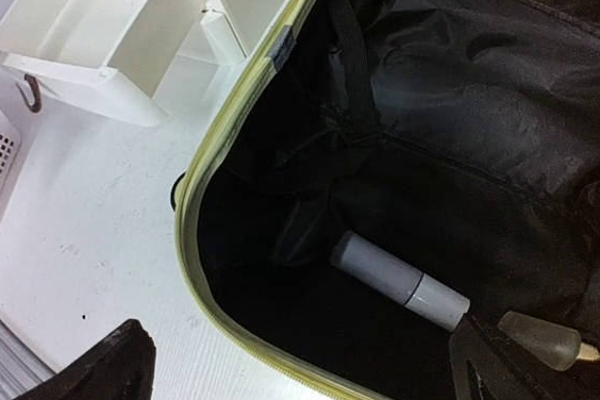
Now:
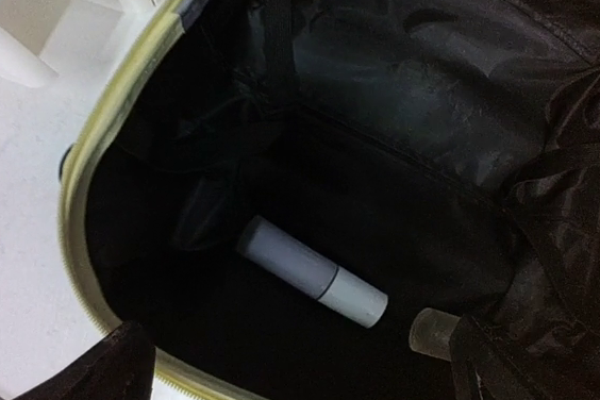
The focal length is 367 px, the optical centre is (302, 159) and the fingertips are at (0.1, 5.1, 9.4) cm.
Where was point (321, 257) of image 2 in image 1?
[408, 265]
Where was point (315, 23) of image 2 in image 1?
[388, 61]
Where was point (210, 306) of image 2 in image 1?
[305, 310]
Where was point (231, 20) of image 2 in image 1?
[315, 63]
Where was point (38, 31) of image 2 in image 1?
[150, 79]
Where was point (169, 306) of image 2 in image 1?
[269, 307]
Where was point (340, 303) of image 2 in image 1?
[425, 308]
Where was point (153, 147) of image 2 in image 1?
[255, 171]
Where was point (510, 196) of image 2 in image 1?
[581, 199]
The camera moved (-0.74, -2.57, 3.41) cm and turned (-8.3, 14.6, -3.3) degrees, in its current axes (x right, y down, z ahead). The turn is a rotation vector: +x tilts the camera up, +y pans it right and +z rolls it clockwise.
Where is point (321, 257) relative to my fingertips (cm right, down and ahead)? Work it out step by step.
Same point in image 1: (408, 265)
Lens distortion: too large to triangulate
Depth by eye ≈ 25.4 cm
Right of the camera = (x − centre x) × depth / focal length = (321 − 302) × 25.4 / 367 = 1.3 cm
Down from the camera = (y − centre y) × depth / focal length = (257 − 159) × 25.4 / 367 = 6.8 cm
Offset = (right, down, depth) − fingertips = (1.3, 6.8, 25.4) − (0.1, 5.1, 9.4) = (1.2, 1.7, 16.0) cm
Is that point where the fingertips would close? no
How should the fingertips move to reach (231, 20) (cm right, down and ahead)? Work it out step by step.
Same point in image 1: (315, 63)
Lens distortion: too large to triangulate
Depth by eye ≈ 25.7 cm
Right of the camera ≈ -5.3 cm
Down from the camera ≈ -10.4 cm
Offset = (right, down, depth) − fingertips = (-5.3, -10.4, 25.7) − (0.1, 5.1, 9.4) = (-5.4, -15.5, 16.3) cm
Is that point where the fingertips would close? no
